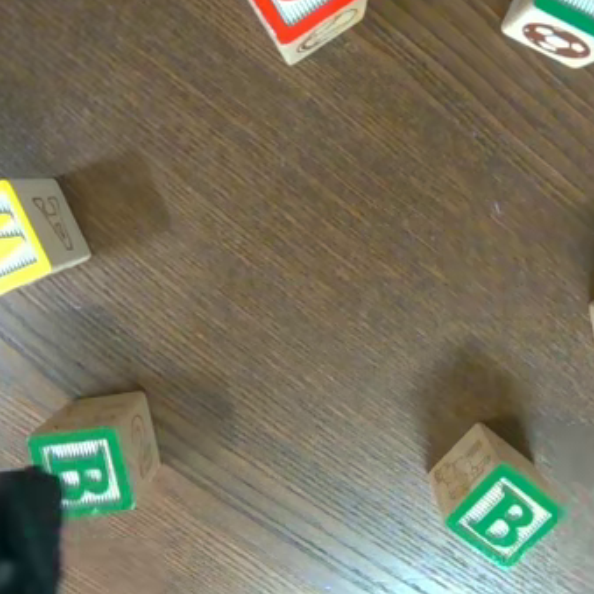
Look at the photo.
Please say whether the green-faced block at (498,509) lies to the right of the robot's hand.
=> yes
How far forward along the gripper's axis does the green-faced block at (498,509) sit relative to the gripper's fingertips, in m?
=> It's 0.066 meters.
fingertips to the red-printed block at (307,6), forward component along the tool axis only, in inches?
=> I'd say 4.1 inches.
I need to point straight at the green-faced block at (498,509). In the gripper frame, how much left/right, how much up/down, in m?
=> Move 0.055 meters to the right and 0.074 meters down.
